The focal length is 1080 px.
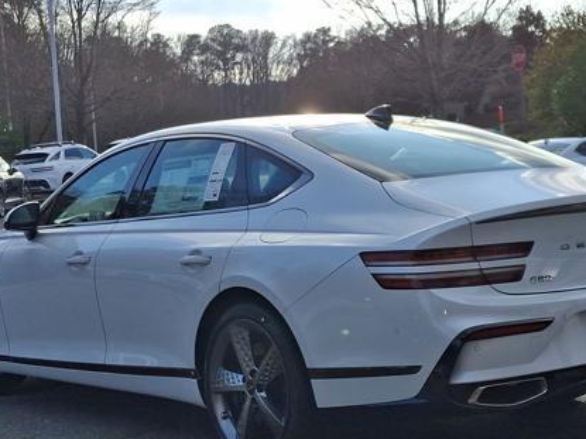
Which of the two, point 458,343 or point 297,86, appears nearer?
point 458,343

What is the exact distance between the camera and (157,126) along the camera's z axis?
59.3m

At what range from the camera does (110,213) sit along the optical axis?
572 cm

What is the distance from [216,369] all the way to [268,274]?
61cm

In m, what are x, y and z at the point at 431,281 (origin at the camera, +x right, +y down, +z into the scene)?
(0.52, 0.23, 4.00)

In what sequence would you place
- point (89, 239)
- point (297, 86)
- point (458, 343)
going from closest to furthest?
point (458, 343), point (89, 239), point (297, 86)

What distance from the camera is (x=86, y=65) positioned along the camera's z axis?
141ft

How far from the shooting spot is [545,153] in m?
5.34

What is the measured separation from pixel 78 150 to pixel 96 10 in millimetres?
10656

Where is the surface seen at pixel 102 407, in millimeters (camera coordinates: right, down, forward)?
(-1097, 1081, 6244)

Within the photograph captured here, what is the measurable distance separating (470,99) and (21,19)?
111ft

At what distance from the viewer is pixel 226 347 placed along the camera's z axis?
4768 millimetres

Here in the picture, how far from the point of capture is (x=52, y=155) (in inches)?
1267

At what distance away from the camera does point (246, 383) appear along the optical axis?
467 cm

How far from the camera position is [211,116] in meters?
65.3

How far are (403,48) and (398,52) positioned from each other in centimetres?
18

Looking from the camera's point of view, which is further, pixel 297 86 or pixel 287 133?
pixel 297 86

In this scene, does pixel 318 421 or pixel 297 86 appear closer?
pixel 318 421

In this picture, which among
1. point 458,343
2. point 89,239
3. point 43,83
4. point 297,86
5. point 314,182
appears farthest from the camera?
point 297,86

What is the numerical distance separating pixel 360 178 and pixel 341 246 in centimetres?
41

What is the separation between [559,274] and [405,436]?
1363 millimetres

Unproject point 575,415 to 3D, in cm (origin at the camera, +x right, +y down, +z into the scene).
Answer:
(140, 97, 529)

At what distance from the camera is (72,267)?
18.8 ft
